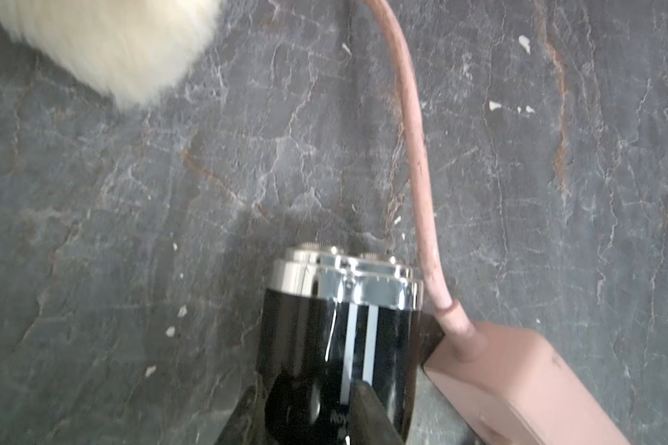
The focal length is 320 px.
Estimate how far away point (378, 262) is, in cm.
9.6
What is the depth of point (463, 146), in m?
0.158
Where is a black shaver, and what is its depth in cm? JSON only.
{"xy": [341, 304], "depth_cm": 9.1}
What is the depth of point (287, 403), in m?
0.089
